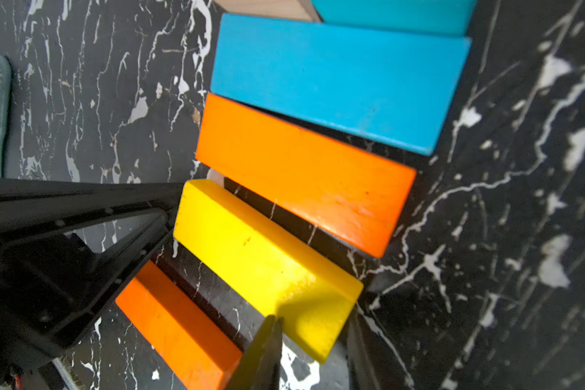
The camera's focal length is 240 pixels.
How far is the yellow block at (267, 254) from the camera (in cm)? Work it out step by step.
True size ≈ 3.0 cm
Opposite edges: (240, 294), (284, 230)
Size in the image = √((284 − 240)² + (294 − 230)²) = 78 px
Distance = focal length × true size ÷ size in the image = 240 × 3.0 ÷ 78 = 9.2 cm
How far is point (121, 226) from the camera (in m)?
0.17
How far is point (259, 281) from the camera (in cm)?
9.3
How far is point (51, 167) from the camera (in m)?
0.21
